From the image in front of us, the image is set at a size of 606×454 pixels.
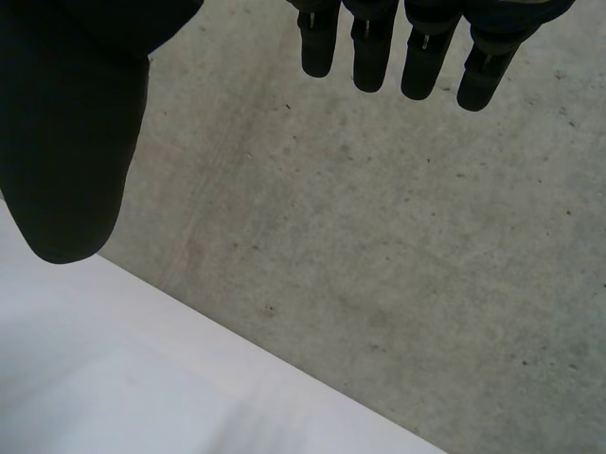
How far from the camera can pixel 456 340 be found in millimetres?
645

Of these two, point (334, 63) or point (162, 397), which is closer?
point (162, 397)

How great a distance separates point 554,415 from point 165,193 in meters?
0.796

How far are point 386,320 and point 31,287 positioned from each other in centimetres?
57.1

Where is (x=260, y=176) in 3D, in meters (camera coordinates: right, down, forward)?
(-0.071, -0.087, 0.688)

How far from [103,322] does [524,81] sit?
0.759m

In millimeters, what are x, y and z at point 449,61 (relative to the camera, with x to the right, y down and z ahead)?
(250, -272, 619)

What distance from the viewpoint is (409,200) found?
0.644 meters

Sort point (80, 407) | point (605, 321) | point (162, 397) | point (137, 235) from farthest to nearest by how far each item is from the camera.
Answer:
point (137, 235) > point (605, 321) > point (162, 397) > point (80, 407)

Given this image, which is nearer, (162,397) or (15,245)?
(162,397)

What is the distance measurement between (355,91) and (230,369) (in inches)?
20.06

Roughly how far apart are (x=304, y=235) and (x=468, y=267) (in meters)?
0.288

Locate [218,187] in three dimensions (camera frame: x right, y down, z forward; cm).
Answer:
(-15.3, -6.8, 70.3)

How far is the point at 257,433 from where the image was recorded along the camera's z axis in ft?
1.574

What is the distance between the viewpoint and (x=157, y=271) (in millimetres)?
737

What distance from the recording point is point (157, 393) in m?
0.463

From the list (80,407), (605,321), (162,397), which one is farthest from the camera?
(605,321)

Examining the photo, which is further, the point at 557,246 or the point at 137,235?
the point at 137,235

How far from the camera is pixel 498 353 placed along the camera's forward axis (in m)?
0.634

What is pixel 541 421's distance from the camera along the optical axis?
62.9 centimetres

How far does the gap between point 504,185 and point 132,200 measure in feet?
2.238

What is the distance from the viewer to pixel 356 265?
2.190 ft

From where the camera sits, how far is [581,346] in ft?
2.001
